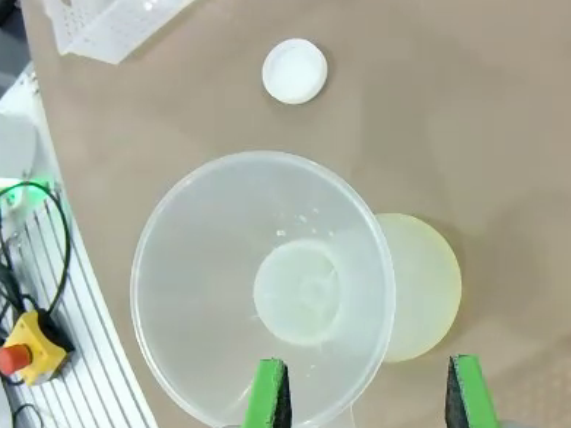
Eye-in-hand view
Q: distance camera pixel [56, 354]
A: Roughly 66.0 centimeters.
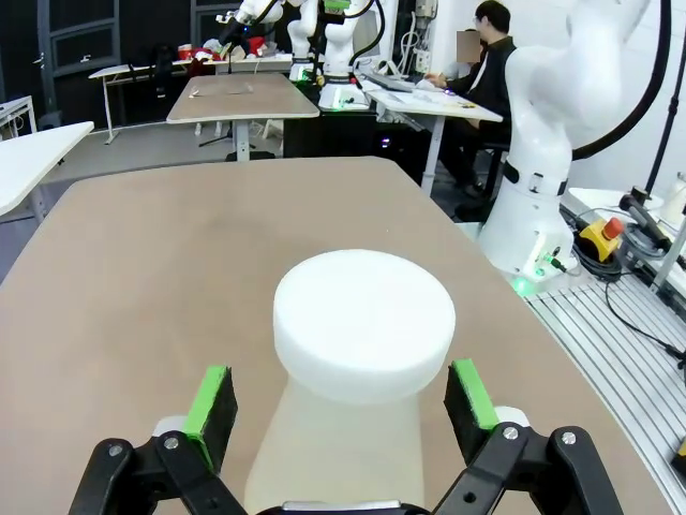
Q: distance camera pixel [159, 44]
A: Roughly 305.2 centimeters.
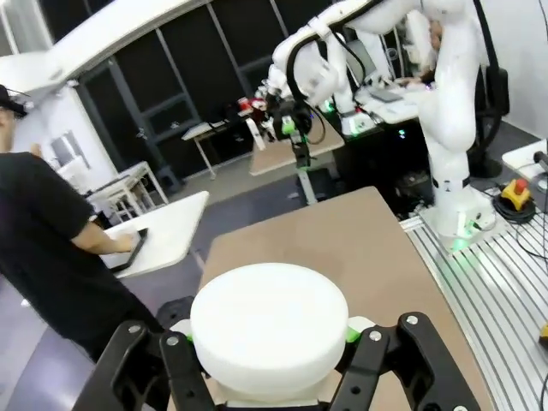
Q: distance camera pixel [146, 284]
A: Roughly 263.7 centimeters.
